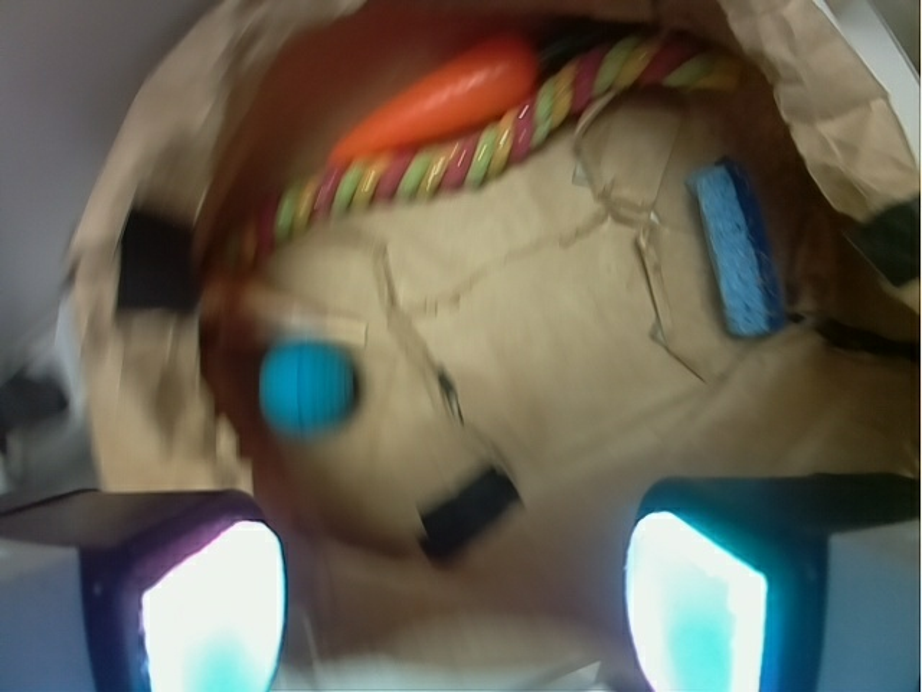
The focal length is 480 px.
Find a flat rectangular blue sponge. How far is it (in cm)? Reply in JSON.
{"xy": [733, 247], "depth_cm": 17.4}
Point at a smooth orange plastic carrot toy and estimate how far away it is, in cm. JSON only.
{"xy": [438, 94], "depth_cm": 18.7}
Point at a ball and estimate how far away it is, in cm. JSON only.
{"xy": [307, 387], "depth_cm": 19.0}
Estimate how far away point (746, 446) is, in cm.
18.9
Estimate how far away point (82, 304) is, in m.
0.132
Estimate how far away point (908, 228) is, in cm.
10.2
